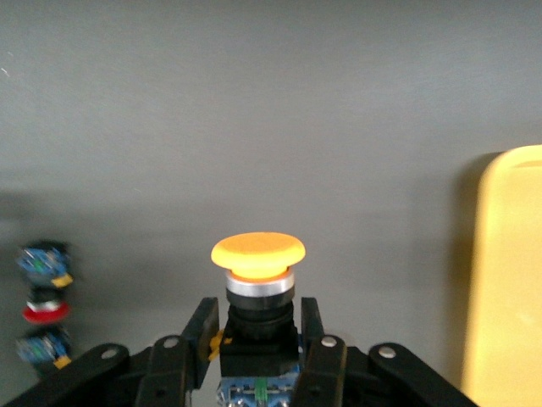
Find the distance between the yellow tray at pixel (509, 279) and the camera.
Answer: Close to 347 mm.
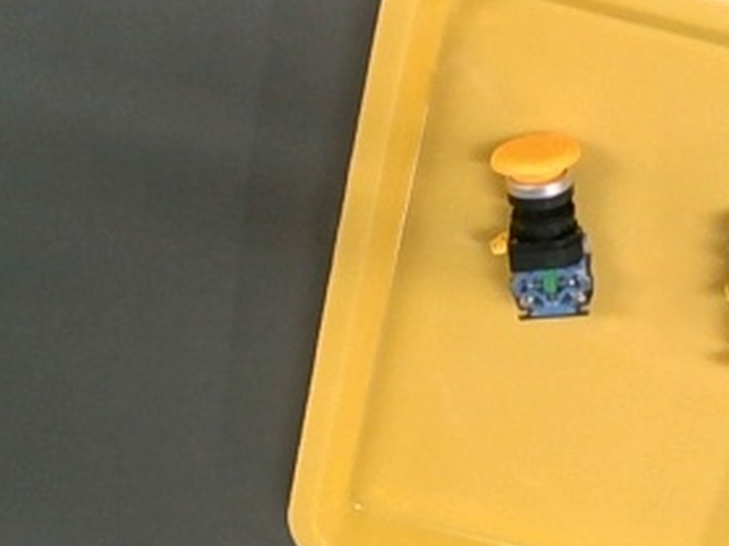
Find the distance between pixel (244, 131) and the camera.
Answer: Close to 479 mm.
